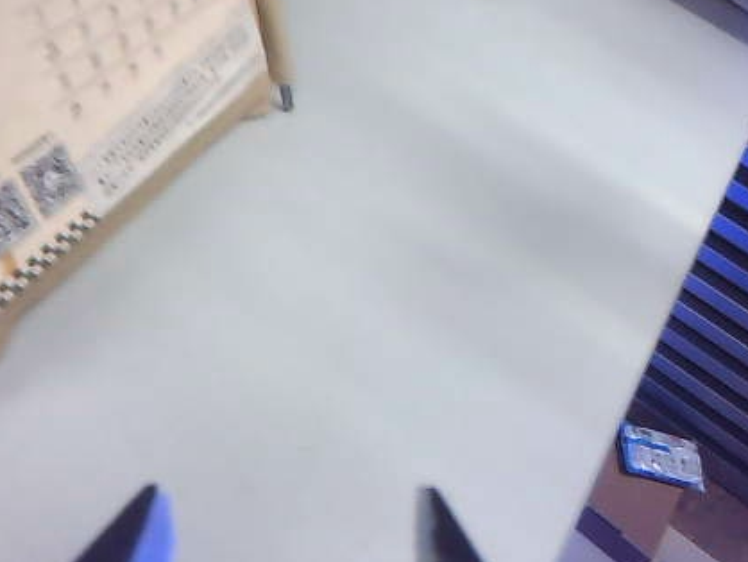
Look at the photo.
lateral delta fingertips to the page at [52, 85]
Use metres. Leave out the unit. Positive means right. -0.091
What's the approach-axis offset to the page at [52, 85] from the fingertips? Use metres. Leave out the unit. 0.169
